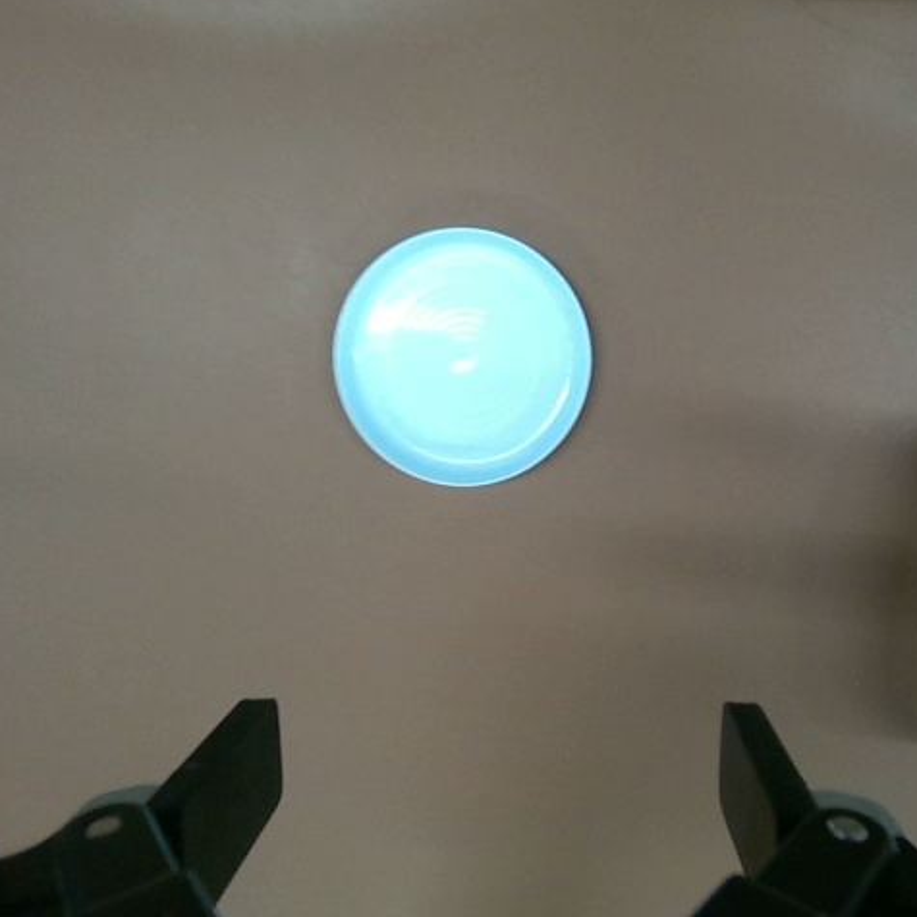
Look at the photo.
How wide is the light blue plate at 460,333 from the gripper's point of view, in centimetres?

about 18 centimetres

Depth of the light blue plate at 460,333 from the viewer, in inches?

about 22 inches

